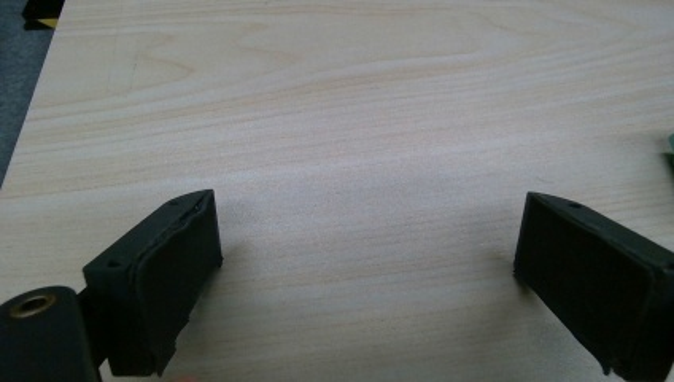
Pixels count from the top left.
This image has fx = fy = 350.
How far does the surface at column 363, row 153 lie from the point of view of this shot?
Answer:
118 mm.
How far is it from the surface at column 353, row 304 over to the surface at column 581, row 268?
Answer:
54 mm.
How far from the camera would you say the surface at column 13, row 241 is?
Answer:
105 mm.
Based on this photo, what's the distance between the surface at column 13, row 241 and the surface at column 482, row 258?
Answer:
141 mm.
